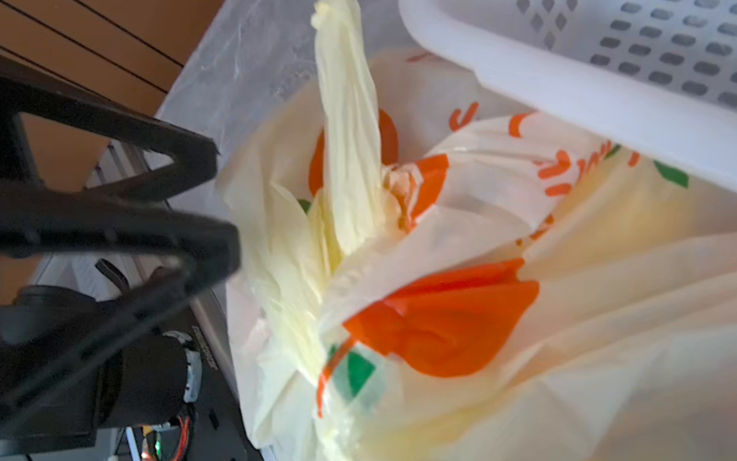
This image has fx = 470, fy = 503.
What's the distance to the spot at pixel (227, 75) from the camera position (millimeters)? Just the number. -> 453
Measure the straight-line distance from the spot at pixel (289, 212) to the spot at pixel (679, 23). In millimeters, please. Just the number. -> 206
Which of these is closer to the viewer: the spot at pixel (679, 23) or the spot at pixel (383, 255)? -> spot at pixel (383, 255)
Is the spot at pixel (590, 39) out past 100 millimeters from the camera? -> Yes
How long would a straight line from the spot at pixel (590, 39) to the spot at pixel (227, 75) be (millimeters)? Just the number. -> 329
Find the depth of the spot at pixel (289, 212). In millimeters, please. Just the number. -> 165
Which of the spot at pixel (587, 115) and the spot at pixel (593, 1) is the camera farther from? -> spot at pixel (593, 1)
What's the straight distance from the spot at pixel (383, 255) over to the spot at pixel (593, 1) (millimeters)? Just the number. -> 198
